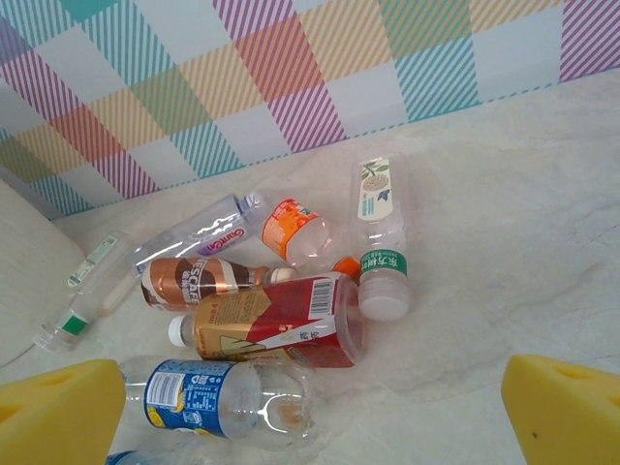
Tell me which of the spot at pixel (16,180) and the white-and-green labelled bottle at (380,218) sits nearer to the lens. Depth-wise, of the spot at pixel (16,180) and the white-and-green labelled bottle at (380,218), the nearer is the white-and-green labelled bottle at (380,218).
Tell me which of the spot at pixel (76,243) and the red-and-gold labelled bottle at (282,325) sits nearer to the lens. Depth-wise, of the spot at pixel (76,243) and the red-and-gold labelled bottle at (282,325), the nearer is the red-and-gold labelled bottle at (282,325).
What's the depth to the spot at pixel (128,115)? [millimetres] The spot at pixel (128,115) is at a depth of 565 mm.
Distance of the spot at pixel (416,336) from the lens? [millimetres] The spot at pixel (416,336) has a depth from the camera of 310 mm.
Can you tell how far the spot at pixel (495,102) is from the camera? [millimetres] In camera coordinates, the spot at pixel (495,102) has a depth of 449 mm.
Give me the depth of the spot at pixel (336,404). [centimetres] The camera is separated from the spot at pixel (336,404) by 30.0 cm.
